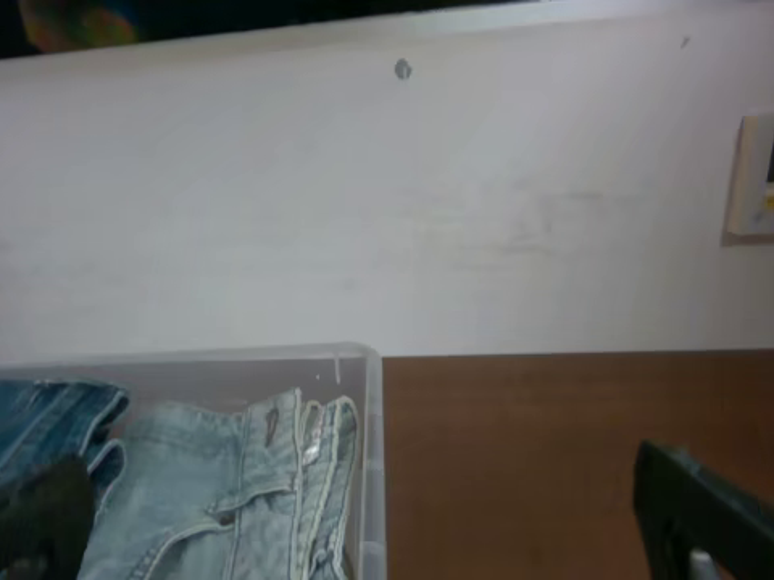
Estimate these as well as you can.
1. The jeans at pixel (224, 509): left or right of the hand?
Left, that's it.
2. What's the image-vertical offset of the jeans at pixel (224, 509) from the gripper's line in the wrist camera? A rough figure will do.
16cm down relative to the gripper axis.
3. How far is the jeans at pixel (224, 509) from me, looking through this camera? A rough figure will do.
Roughly 29cm.
